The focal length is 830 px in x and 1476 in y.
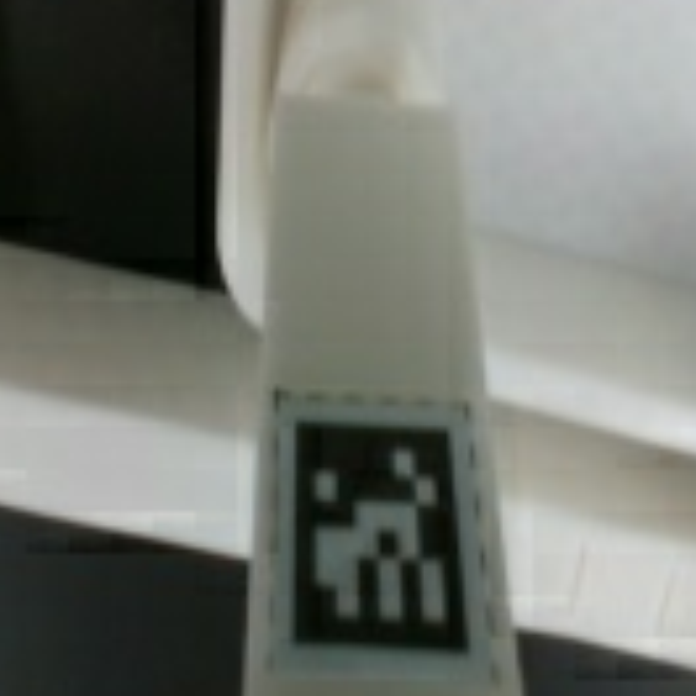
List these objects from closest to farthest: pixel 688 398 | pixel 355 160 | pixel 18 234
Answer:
pixel 355 160, pixel 688 398, pixel 18 234

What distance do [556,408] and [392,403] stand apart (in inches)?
3.81

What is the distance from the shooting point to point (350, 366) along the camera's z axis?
0.092m

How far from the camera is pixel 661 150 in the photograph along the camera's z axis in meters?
0.181

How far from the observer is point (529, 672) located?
24.1cm

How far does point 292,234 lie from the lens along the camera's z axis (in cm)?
10.0

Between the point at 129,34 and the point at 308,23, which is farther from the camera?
the point at 129,34

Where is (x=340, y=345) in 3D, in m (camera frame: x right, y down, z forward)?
(-0.001, 0.000, 0.094)

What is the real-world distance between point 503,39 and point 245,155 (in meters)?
0.060

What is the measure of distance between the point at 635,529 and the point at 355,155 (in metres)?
0.106

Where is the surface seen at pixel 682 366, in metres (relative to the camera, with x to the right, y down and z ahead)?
(0.072, 0.002, 0.182)

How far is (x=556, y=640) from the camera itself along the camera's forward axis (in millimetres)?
236

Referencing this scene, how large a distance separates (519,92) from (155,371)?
0.087m

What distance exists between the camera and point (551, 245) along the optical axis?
0.622 ft

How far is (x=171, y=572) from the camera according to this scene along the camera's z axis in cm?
23.5

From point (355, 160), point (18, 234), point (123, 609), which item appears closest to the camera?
point (355, 160)

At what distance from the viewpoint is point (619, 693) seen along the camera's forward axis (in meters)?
0.242

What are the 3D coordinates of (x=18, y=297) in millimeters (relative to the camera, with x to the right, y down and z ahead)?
(-77, -7, 194)

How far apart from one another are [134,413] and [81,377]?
1.3 cm

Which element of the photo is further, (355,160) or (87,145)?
(87,145)

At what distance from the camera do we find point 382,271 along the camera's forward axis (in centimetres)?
9.8

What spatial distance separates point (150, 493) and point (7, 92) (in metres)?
0.060
